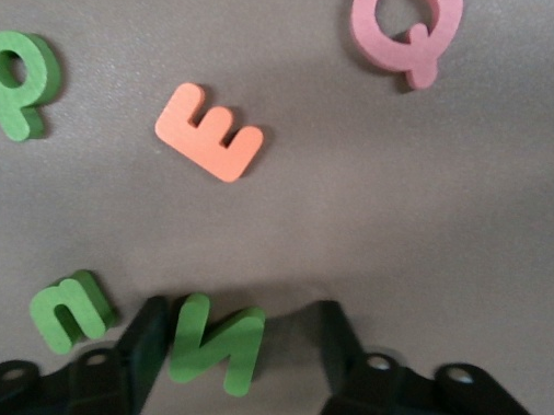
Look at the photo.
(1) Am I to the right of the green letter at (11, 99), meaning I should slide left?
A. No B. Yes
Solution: B.
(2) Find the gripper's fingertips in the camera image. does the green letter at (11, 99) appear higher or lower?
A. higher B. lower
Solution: A.
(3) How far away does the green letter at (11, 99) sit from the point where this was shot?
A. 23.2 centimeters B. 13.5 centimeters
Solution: B.
